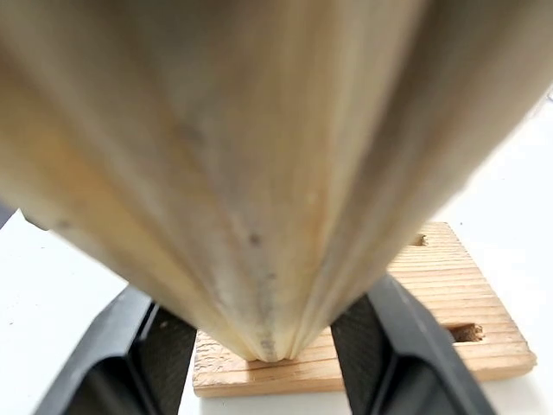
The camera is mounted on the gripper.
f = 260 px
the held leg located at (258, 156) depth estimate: 4.0 cm
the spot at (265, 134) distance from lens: 3.8 cm
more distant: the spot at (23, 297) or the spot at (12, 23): the spot at (23, 297)
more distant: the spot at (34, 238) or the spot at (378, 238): the spot at (34, 238)
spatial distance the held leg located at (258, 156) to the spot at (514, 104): 3.9 cm
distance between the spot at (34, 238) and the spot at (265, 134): 33.7 cm
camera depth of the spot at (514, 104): 3.9 cm
